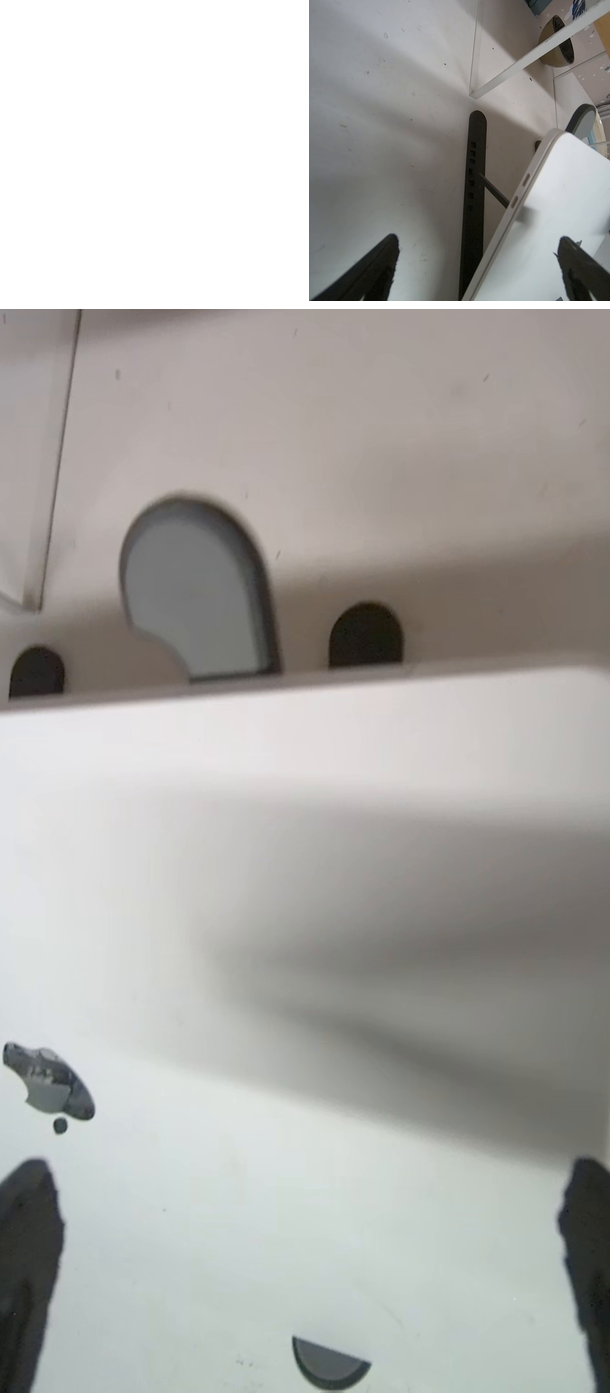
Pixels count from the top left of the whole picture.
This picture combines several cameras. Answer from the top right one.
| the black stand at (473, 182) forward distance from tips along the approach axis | 10.4 cm. |
